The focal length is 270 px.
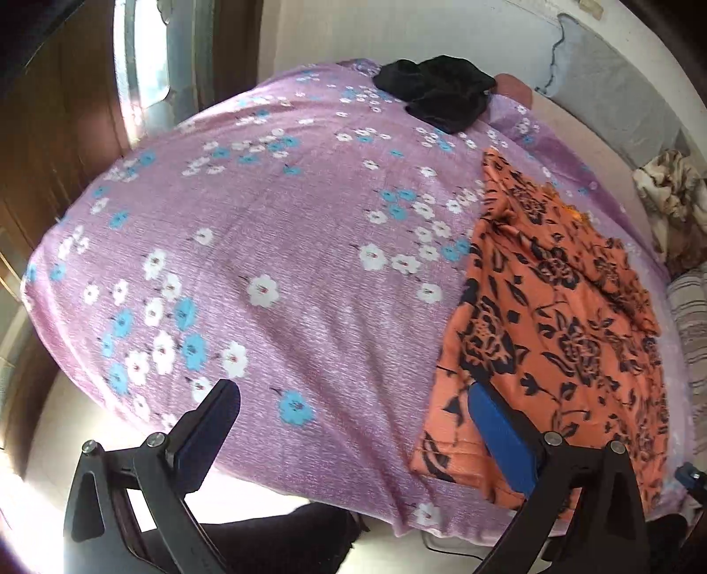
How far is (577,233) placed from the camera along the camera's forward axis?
0.317 m

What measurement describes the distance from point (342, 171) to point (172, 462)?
0.297 meters

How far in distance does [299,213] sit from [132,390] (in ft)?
0.654

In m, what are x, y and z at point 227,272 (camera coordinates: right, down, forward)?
(-0.092, -0.023, 0.183)

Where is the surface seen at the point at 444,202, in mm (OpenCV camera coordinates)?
(107, -119, 286)

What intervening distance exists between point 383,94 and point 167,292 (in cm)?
60.6

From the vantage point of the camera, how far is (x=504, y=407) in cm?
8.2

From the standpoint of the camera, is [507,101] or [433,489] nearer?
[433,489]

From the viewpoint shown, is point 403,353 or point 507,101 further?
point 507,101

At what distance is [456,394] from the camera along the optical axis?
16.1cm

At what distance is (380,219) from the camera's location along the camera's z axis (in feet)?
0.791

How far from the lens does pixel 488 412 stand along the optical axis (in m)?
0.088

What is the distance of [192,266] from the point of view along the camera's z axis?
0.602ft

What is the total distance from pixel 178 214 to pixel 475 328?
275mm

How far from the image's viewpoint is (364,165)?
0.295 metres

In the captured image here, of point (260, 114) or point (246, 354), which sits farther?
point (260, 114)

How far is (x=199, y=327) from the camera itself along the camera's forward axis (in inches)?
6.60
